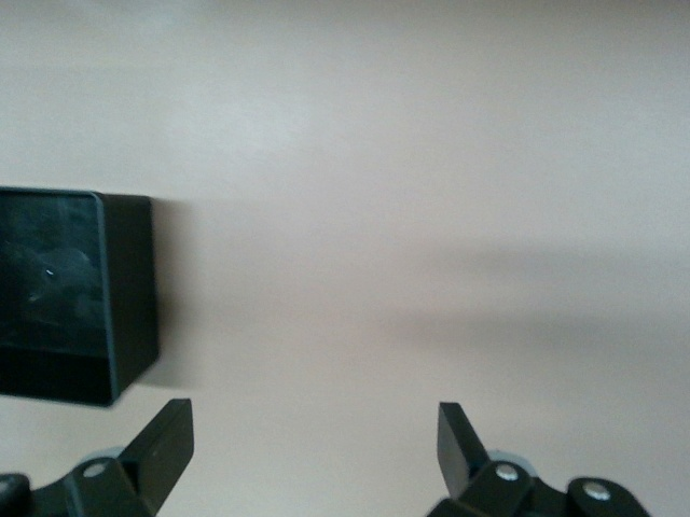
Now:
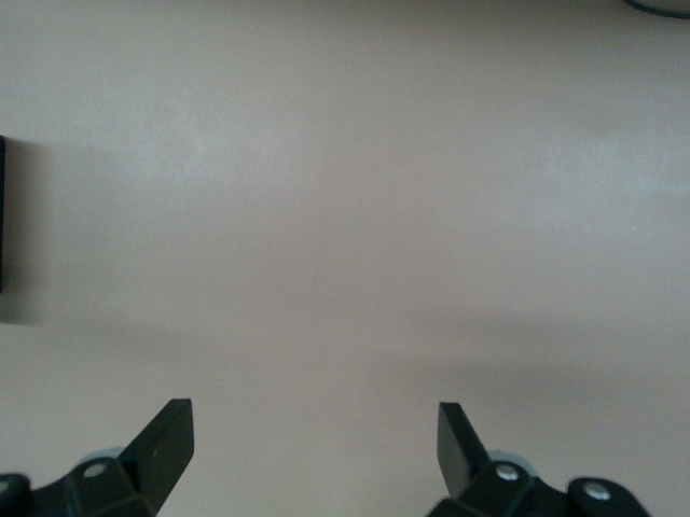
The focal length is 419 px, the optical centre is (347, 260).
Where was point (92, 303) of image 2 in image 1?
[251, 367]
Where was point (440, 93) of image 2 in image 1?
[663, 98]
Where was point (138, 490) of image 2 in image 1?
on the gripper
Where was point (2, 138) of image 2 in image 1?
[148, 199]
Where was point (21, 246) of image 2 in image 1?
[175, 310]
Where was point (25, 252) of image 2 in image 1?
[179, 317]
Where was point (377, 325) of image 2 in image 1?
[578, 383]
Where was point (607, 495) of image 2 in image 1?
on the gripper
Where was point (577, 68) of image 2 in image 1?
out of view
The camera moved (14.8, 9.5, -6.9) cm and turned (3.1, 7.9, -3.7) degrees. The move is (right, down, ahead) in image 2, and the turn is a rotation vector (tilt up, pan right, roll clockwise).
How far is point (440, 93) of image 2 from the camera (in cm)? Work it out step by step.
In image 1: (663, 98)
Lens distortion: small
Without the rotation = (663, 98) rotated by (-3.1, -7.9, 3.7) degrees = (584, 153)
Parallax in x = 584 - 440 = 144 px
Pixels from centre = 584 - 347 = 237 px
Depth = (focal length * move right - pixels from centre * move ahead) / parallax = (419 * 14.8 - 237 * (-6.9)) / 144 = (6201.2 - (-1635.3)) / 144 = 7836.5 / 144 = 54.4 cm
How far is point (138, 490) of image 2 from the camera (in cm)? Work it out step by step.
In image 1: it moves with the camera, so can't triangulate
Depth by eye: about 11.5 cm
